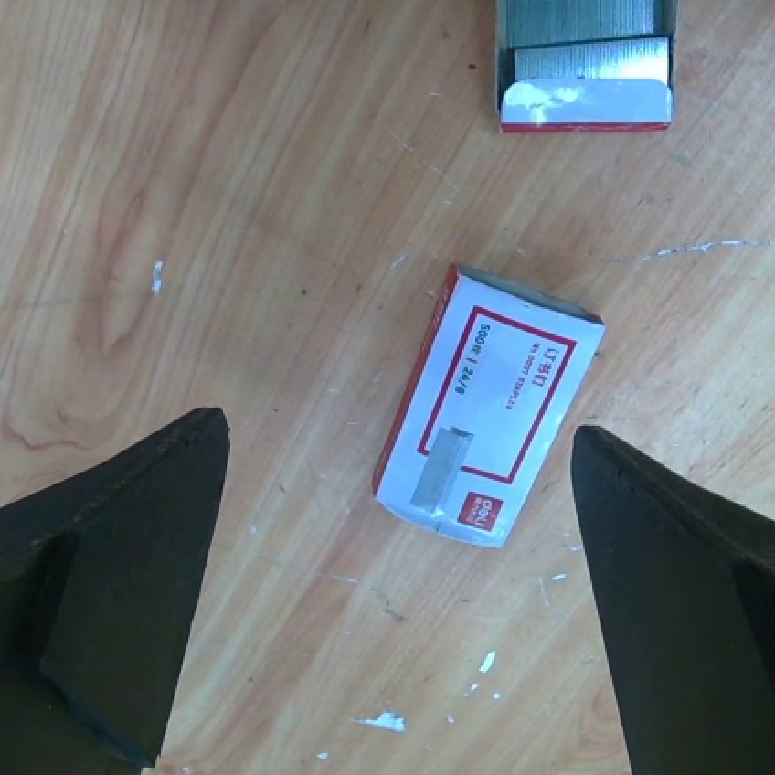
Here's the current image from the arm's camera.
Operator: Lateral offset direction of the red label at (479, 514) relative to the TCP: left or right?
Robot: Right
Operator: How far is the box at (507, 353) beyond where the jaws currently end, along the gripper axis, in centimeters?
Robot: ~2.9cm
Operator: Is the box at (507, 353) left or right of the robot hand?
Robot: Right
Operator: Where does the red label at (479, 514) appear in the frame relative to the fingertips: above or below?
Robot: Below
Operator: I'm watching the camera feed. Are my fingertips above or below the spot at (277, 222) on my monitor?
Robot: Below
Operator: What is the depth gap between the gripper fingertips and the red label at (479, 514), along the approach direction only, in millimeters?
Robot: ~6mm
